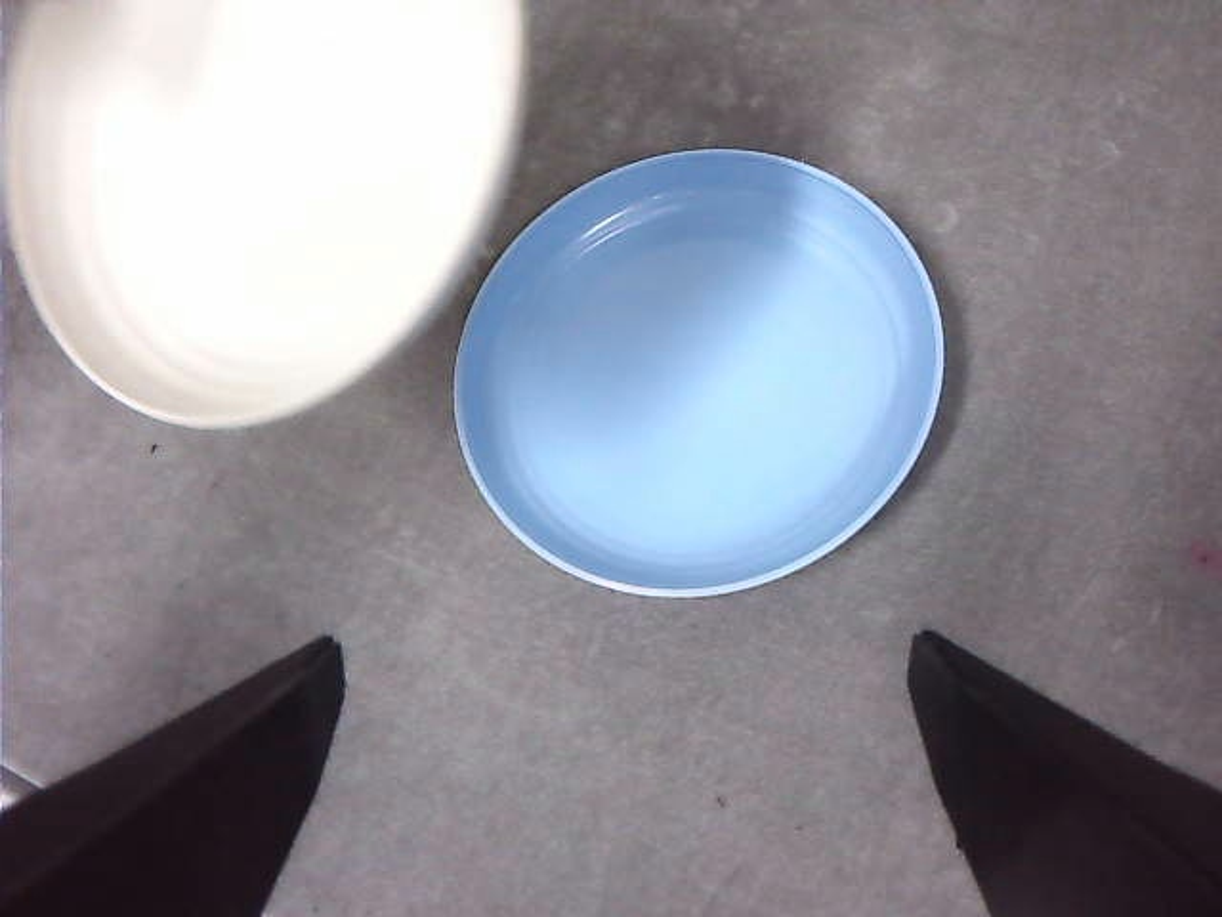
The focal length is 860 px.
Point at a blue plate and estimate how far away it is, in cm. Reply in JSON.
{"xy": [701, 373], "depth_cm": 37.1}
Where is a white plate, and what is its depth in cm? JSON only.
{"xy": [249, 191], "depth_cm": 30.3}
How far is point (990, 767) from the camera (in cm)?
10.0
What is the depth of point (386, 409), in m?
0.404
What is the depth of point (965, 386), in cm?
34.9
